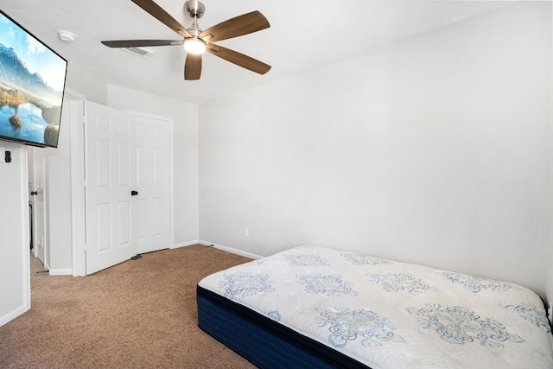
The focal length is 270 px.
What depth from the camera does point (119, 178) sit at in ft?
11.8

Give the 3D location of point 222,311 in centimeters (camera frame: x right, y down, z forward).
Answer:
(-37, 86, 186)

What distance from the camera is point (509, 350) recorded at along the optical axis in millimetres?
1203

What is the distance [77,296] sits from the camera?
261 centimetres

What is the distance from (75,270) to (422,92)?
4.05 m

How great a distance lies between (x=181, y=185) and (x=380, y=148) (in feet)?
10.4

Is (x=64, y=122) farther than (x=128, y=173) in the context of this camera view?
No

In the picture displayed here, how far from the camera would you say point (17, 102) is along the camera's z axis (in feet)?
6.10

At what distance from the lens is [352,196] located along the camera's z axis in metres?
2.84

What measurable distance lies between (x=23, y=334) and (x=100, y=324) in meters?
0.48

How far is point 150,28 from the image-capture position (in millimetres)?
2314

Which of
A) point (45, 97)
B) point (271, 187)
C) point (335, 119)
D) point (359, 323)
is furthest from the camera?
point (271, 187)

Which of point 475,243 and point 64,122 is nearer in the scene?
point 475,243

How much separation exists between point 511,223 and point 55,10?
3.80 metres

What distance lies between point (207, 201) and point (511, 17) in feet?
13.4

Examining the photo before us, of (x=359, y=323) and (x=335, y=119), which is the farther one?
(x=335, y=119)

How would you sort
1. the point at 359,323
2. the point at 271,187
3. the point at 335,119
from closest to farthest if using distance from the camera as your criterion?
the point at 359,323
the point at 335,119
the point at 271,187

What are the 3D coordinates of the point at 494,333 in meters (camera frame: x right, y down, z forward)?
(1.07, 0.73, 1.34)

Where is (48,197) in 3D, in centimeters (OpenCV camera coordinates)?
(-261, 15, 313)

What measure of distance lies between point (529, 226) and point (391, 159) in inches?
42.8

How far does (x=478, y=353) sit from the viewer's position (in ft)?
3.88

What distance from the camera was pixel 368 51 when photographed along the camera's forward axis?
2705 millimetres

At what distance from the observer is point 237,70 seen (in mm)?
3211
